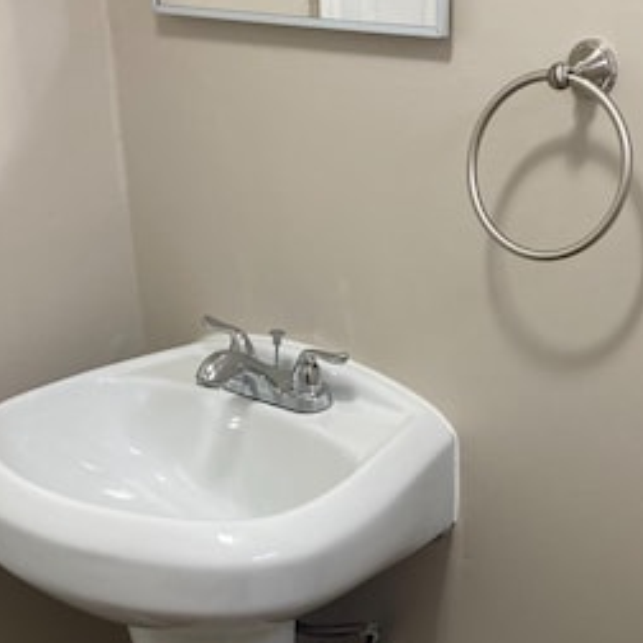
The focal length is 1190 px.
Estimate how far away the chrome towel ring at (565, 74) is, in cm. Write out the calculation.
Edge pixels: (575, 43), (573, 258)
True span ≈ 18.9 cm
Apparent span = √((575 − 573)² + (258 − 43)²) = 215 px
Depth = focal length × true span / apparent span = 1190 × 18.9 / 215 = 104.6 cm
